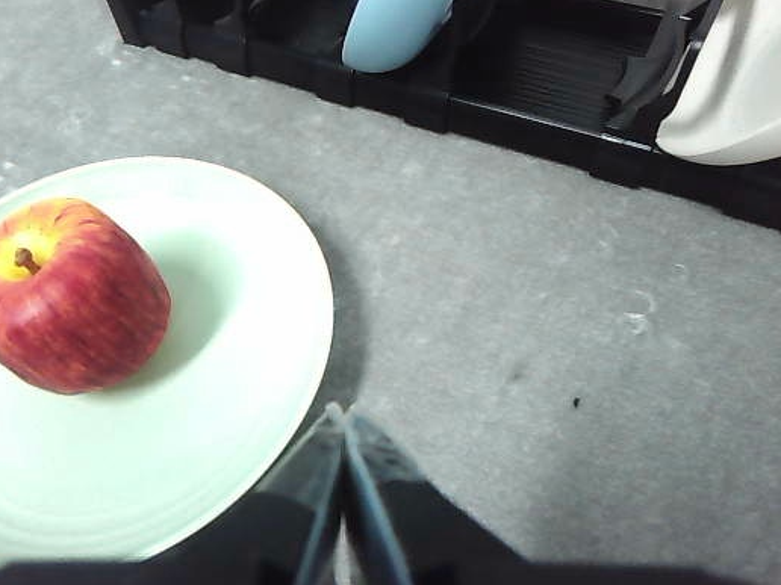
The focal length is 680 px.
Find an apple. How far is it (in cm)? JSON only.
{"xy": [65, 297], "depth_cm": 23.3}
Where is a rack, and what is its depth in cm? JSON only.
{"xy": [530, 82], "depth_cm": 36.4}
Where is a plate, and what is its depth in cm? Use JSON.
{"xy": [211, 390], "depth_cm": 28.0}
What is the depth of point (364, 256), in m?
0.32
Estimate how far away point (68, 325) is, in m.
0.24
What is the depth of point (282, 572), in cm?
7.1
